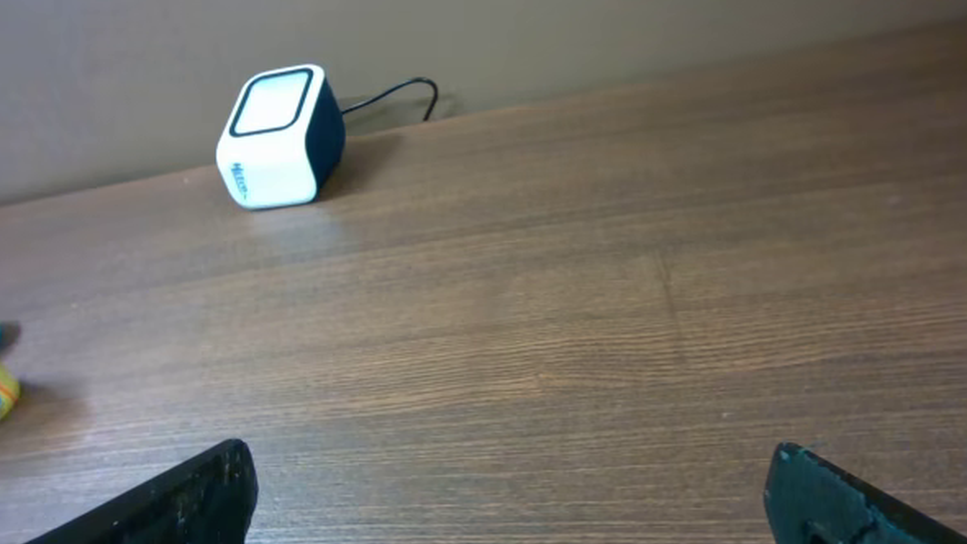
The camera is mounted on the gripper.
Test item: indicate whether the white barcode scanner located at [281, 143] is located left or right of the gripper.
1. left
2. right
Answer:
1. left
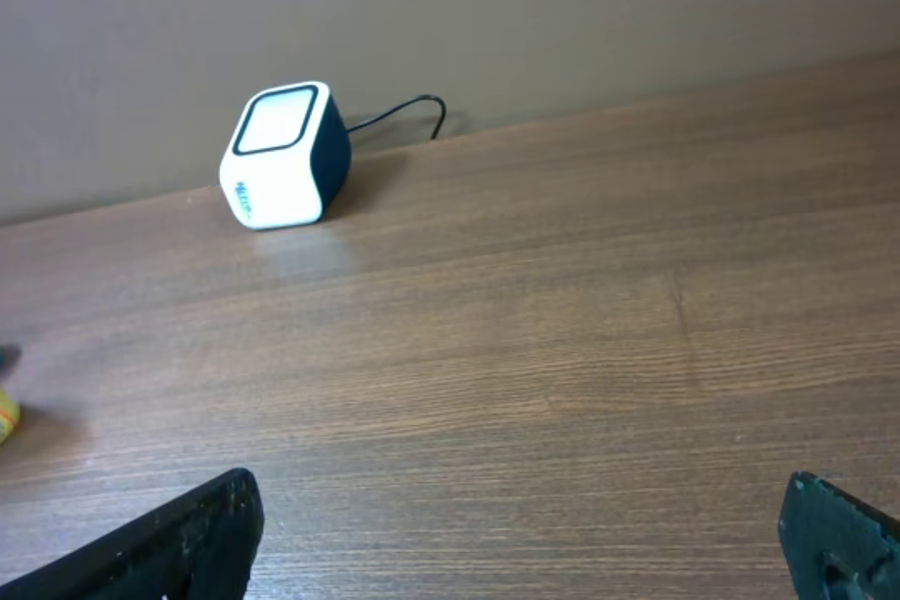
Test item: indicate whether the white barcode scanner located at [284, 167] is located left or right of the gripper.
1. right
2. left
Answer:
2. left
